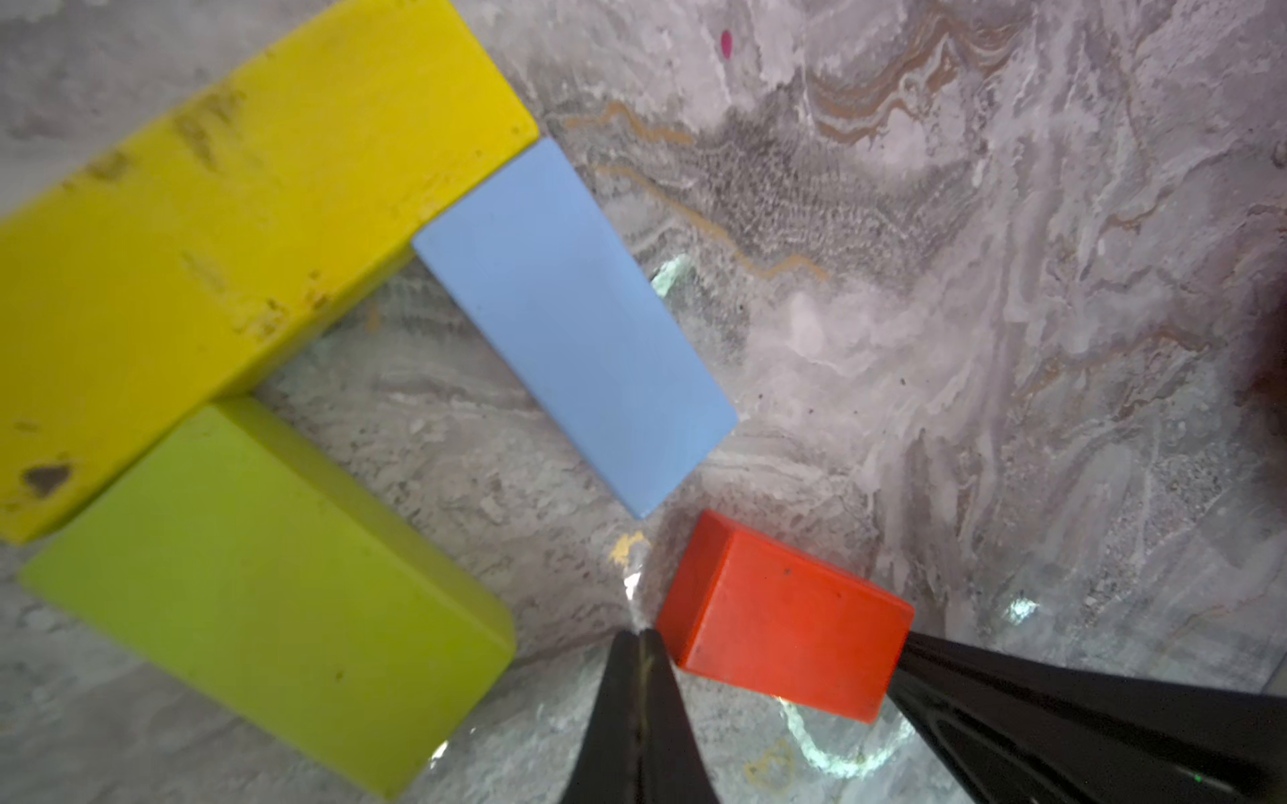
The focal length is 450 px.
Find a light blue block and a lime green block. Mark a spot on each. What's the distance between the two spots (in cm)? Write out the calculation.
Light blue block: pixel (525, 252), depth ≈ 7.5 cm
Lime green block: pixel (238, 562), depth ≈ 6.5 cm
Gap in the image plane ≈ 5.9 cm
Depth gap = 7.5 − 6.5 = 1.0 cm
Straight-line distance = √(gap in the image plane² + depth gap²) = √(5.9² + 1.0²) = 6.0 cm
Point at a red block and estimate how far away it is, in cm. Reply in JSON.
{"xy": [771, 621], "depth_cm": 9.8}
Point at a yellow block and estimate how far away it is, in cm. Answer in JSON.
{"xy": [212, 241], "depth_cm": 6.1}
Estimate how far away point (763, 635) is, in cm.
9.7
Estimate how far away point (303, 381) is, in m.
0.078
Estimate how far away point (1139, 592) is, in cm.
17.7
